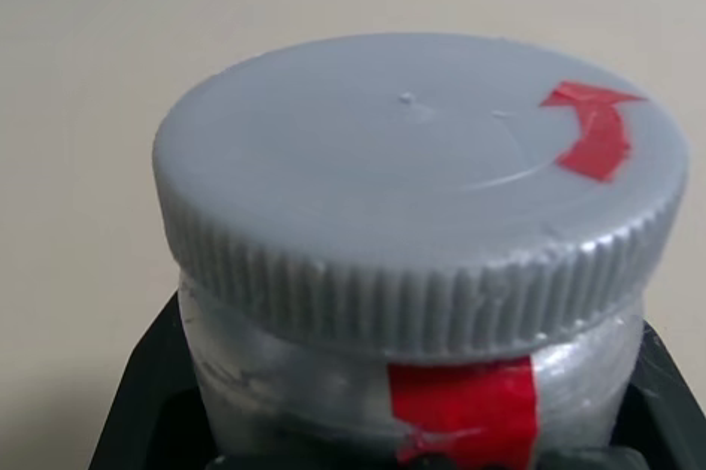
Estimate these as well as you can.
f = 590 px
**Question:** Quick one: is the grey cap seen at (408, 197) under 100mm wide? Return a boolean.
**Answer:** true

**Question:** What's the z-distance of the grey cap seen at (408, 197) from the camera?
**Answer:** 0.059m

